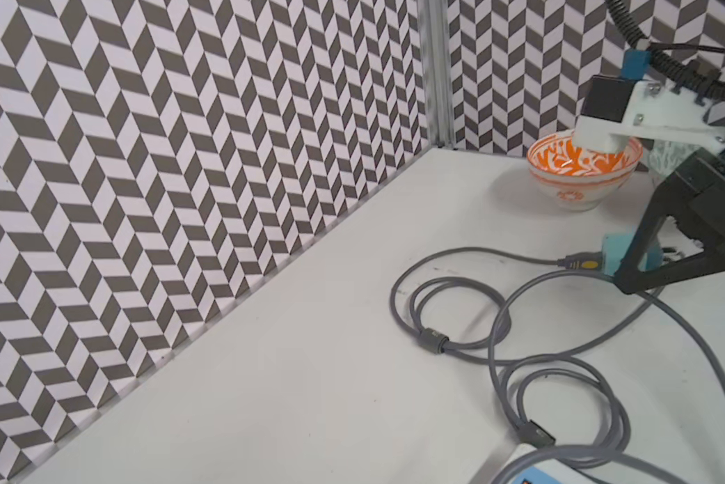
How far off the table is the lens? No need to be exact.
Around 33cm.

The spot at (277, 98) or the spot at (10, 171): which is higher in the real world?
The spot at (10, 171).

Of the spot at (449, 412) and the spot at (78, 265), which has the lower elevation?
The spot at (449, 412).

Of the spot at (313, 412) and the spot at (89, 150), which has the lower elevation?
The spot at (313, 412).

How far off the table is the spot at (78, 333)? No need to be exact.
Around 7cm.

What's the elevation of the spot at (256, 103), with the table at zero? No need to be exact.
Around 18cm.

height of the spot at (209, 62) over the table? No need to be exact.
Around 24cm.

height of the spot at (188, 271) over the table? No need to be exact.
Around 6cm.

